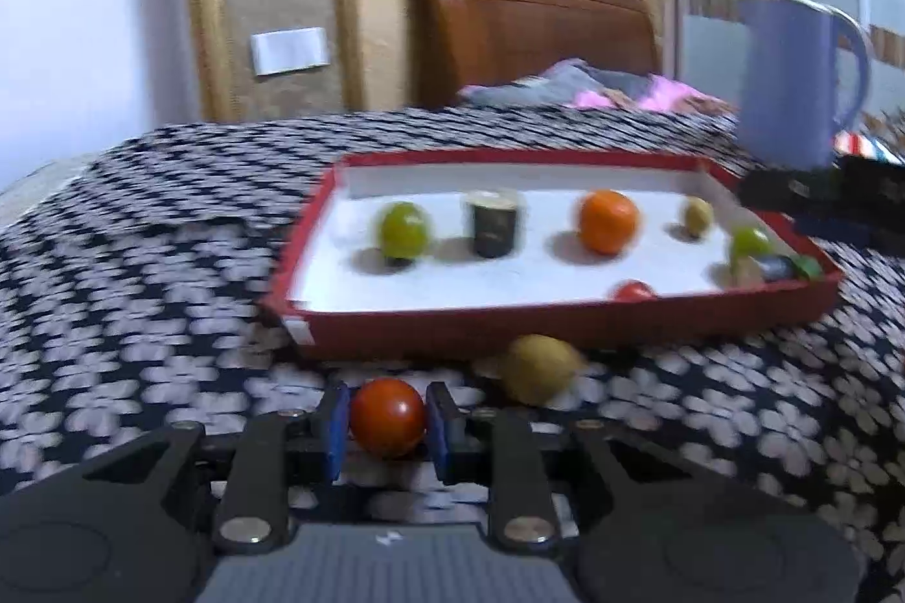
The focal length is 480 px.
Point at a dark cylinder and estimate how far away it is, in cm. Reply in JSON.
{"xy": [494, 225], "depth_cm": 27.4}
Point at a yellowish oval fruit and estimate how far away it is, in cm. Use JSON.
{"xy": [539, 377], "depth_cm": 17.0}
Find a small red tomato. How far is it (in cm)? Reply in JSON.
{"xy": [387, 425], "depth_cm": 13.3}
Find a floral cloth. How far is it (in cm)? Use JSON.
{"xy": [80, 354], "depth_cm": 22.2}
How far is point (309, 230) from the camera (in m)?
0.279
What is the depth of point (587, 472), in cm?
7.9
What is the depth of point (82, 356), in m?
0.221
